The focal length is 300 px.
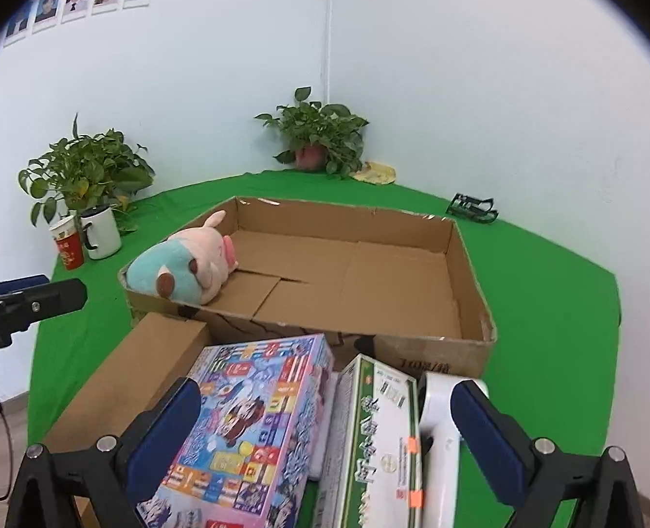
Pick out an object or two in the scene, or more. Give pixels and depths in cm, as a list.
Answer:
- green-and-white carton (370,479): 13.8 cm

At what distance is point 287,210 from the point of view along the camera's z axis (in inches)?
22.36

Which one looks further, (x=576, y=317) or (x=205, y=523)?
(x=576, y=317)

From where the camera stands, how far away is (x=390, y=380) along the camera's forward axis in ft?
0.688

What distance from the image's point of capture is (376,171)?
1144 millimetres

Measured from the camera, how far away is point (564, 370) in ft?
0.897

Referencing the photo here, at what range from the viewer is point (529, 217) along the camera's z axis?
744mm

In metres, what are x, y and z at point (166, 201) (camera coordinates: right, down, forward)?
(-0.529, -0.221, 0.890)

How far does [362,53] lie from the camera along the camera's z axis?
0.997 meters

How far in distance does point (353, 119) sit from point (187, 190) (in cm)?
68.8

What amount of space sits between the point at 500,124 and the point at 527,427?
0.842 metres

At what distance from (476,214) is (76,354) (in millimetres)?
932

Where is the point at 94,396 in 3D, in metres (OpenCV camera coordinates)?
(-0.184, 0.099, 0.167)

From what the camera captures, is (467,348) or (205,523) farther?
(467,348)

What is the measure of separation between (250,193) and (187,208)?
0.689 feet

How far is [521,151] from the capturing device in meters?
0.700

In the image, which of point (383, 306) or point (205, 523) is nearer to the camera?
point (205, 523)

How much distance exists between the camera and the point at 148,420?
6.9cm
